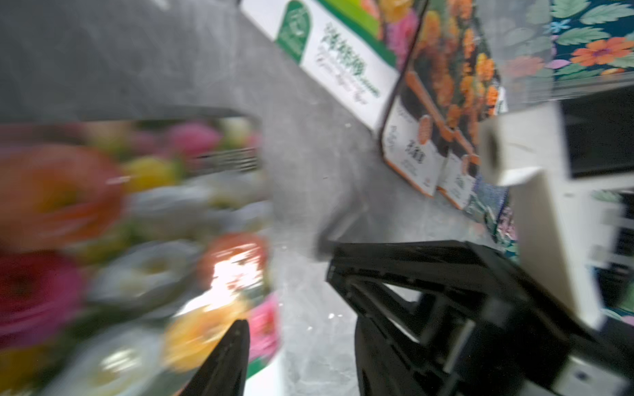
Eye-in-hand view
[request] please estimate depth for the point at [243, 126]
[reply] I'd say 4.2 in.
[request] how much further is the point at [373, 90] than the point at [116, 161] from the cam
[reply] The point at [373, 90] is farther by 3.3 in.
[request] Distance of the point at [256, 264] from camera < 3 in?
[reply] no
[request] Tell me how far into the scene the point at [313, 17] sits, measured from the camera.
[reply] It's about 4.7 in away.
